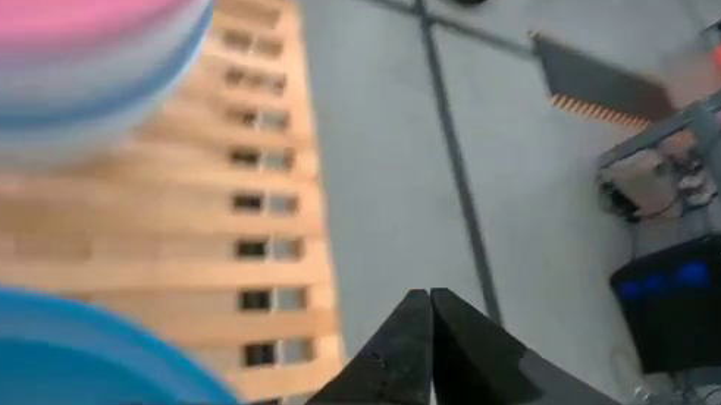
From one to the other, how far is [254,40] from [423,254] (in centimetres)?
138.9

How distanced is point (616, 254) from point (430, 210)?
1115 mm

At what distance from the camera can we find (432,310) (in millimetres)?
90

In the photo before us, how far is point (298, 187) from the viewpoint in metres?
0.28

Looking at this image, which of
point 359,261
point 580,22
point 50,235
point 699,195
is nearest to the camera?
point 50,235

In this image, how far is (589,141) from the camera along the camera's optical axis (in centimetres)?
251.1

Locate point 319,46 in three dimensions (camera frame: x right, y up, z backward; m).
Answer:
(-0.150, 0.576, -1.791)

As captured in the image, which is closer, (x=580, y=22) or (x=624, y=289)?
(x=624, y=289)

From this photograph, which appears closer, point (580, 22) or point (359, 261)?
point (359, 261)

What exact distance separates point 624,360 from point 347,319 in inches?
52.74

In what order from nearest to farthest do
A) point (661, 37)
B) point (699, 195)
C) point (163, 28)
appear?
point (163, 28), point (699, 195), point (661, 37)

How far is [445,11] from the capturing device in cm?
229.9

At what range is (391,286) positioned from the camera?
4.961 ft

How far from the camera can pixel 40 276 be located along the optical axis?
19.8 cm

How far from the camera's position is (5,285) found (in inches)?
7.57

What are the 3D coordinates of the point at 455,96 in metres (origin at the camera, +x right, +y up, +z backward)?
(0.420, 0.464, -2.089)

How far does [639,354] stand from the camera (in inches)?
78.55

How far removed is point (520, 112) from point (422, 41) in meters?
0.60

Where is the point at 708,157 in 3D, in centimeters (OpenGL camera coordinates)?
(155.1, 20.0, -204.9)

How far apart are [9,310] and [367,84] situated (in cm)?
176.7

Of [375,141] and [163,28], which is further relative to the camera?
[375,141]

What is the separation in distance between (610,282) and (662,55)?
228.8cm

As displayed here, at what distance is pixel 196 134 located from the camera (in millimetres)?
260
